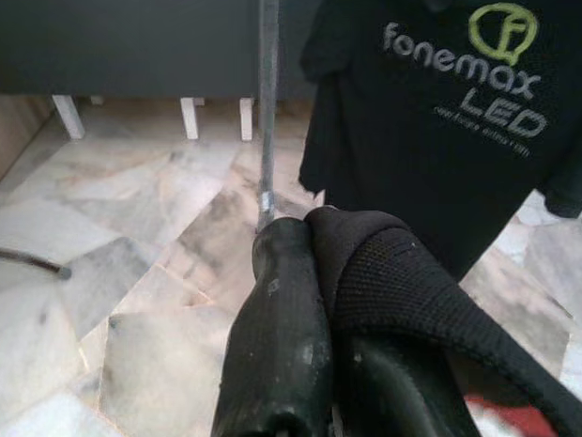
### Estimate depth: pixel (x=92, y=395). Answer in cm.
Around 74.5 centimeters.

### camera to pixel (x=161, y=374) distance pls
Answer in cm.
Around 78.1 centimeters.

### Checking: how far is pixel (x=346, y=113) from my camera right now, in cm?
Around 65.3 centimeters.

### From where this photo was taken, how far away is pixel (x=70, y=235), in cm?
Around 101.4 centimeters.

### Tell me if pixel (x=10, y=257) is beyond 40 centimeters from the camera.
Yes.

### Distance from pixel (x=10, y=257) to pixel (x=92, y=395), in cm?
Around 36.2 centimeters.

